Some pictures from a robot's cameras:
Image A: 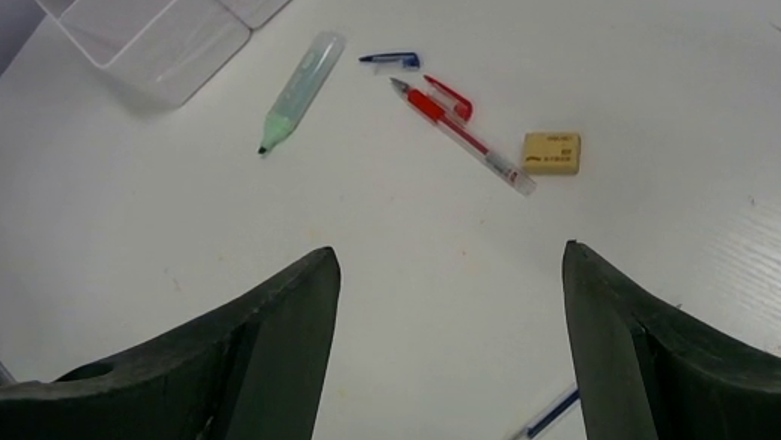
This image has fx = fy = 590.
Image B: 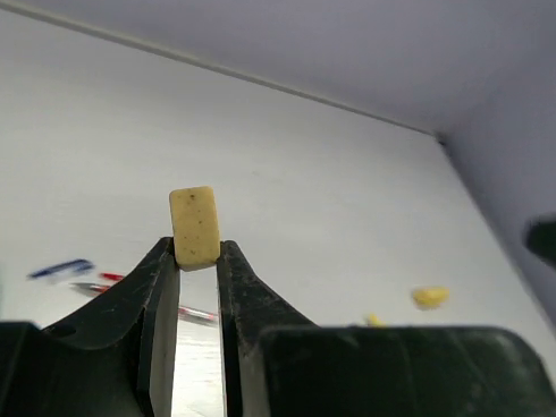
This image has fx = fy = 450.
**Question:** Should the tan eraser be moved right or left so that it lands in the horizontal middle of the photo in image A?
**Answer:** left

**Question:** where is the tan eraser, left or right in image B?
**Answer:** left

